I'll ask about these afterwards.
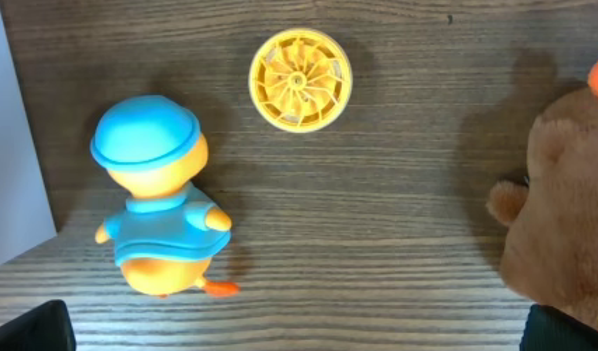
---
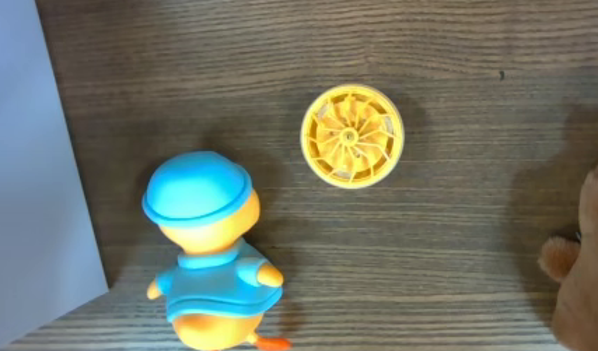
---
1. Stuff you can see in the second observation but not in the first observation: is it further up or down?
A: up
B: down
A: up
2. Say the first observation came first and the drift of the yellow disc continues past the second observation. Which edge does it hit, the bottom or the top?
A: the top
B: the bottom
B: the bottom
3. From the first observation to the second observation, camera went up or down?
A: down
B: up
B: up
